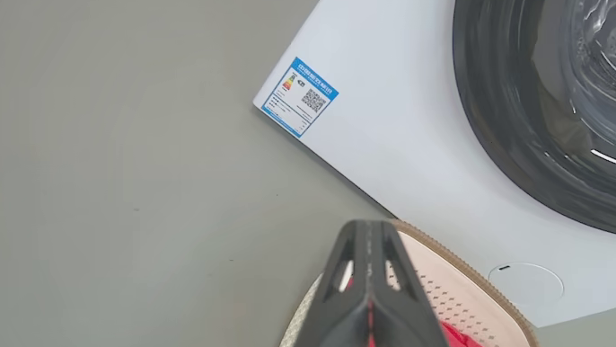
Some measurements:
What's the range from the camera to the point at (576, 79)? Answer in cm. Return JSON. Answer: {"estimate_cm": 40.6}
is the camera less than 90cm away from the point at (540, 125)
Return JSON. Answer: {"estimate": true}
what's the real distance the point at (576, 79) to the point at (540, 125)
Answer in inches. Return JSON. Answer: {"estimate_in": 2.3}
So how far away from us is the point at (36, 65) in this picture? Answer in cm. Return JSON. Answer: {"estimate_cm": 50.7}
